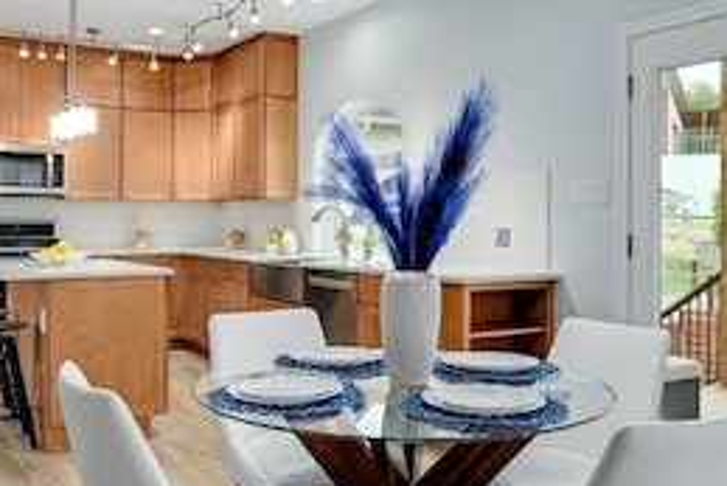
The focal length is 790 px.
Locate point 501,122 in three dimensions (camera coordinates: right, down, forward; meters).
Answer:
(0.74, -0.67, 4.35)

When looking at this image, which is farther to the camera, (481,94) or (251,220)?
(251,220)

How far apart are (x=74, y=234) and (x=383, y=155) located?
3055 millimetres

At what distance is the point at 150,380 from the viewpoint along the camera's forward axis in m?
4.13

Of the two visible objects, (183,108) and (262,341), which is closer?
(262,341)

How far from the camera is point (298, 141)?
6281mm

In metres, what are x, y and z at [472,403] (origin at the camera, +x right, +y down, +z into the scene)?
(0.23, 0.34, 1.74)

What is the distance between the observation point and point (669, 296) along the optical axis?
3436 millimetres

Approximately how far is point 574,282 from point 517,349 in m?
0.44

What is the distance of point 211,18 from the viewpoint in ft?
18.4

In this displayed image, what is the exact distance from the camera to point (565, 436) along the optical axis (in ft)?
8.40

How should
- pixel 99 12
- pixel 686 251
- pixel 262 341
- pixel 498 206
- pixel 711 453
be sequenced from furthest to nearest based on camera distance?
pixel 99 12
pixel 498 206
pixel 686 251
pixel 262 341
pixel 711 453

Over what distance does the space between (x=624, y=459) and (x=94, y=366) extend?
3.24 metres

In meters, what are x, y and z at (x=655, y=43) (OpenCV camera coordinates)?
(1.25, -0.86, 3.44)

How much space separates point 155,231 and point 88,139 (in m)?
1.16

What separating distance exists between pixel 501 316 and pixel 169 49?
407 centimetres

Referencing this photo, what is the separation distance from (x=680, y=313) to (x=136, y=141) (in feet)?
16.1

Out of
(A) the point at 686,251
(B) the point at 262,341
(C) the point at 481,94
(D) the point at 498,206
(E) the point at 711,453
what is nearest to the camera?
(E) the point at 711,453

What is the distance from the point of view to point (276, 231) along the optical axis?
6.25m

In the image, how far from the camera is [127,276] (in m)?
4.00

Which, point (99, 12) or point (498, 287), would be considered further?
point (99, 12)

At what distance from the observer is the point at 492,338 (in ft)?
12.9

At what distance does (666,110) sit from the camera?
3.44m
